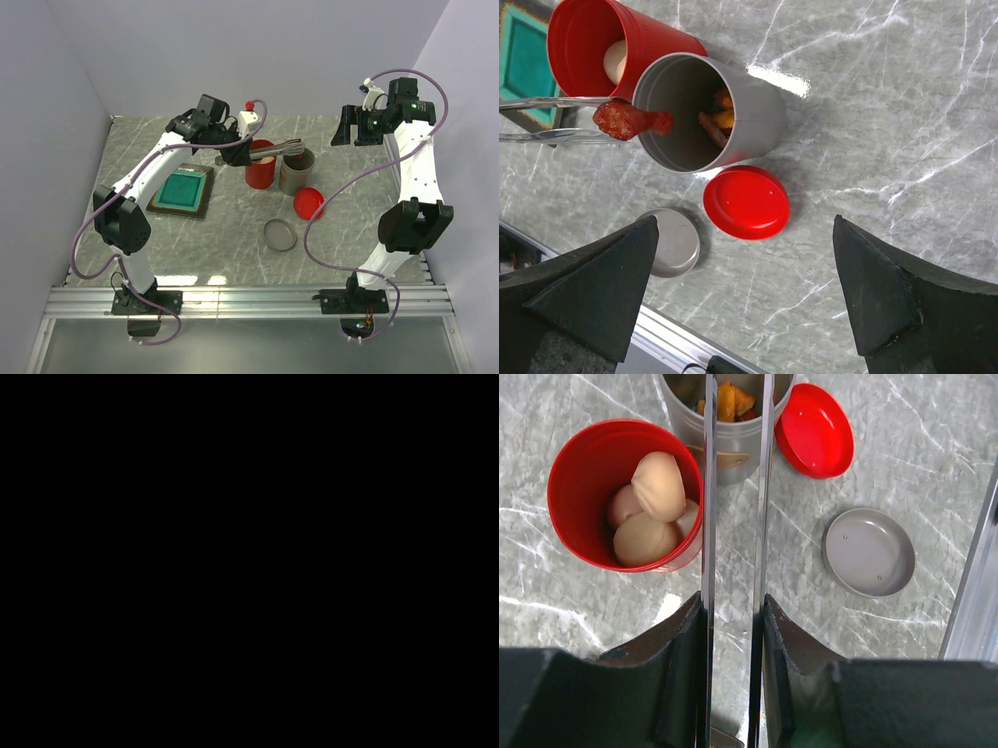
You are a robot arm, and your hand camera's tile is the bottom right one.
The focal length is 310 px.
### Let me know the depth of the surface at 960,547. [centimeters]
~40.7cm

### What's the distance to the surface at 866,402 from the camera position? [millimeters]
~397mm

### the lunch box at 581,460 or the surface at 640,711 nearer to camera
the surface at 640,711

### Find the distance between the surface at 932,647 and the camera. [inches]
~15.6in

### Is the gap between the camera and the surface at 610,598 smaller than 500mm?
yes

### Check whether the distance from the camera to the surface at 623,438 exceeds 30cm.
no

